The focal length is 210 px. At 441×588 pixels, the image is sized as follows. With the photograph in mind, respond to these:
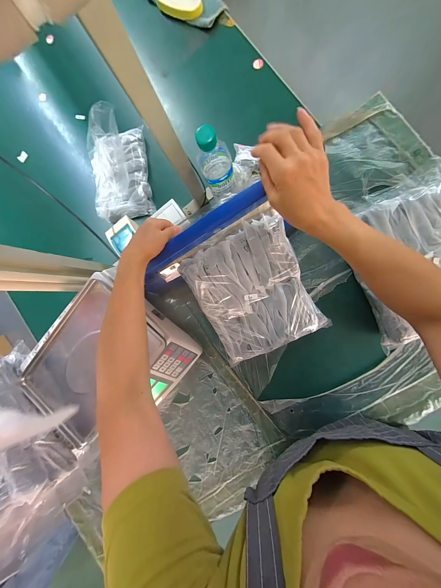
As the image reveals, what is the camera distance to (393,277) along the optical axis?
0.857 ft

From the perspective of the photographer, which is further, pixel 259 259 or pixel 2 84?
pixel 2 84

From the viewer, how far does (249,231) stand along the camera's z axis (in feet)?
1.161

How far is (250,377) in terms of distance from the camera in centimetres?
47.6

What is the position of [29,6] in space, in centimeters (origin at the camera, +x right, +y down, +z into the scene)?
(-10.7, -16.2, 11.6)

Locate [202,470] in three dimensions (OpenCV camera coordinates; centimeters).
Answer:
(-4.3, 42.3, 49.2)

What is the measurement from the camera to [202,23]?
1.779 ft

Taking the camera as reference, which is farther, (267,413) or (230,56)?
(230,56)

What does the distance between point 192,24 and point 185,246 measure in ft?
2.186

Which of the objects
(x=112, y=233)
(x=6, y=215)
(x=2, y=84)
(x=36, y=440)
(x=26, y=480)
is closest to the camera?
(x=26, y=480)

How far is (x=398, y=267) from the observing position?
255 millimetres

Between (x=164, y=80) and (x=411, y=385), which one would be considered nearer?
(x=411, y=385)

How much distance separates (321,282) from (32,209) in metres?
1.082

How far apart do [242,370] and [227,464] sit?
8.92 inches

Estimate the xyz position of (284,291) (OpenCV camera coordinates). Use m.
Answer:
(0.123, -0.004, 0.396)

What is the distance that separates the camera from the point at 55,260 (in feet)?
1.368

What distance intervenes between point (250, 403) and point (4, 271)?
0.540 meters

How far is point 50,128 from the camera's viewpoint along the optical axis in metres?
0.669

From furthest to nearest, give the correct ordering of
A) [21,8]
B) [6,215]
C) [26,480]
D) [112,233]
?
[6,215], [112,233], [26,480], [21,8]

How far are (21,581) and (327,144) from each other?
2.114 m

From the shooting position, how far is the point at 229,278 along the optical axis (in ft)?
1.238

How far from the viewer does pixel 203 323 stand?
48.5 centimetres

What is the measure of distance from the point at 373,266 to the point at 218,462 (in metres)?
0.531
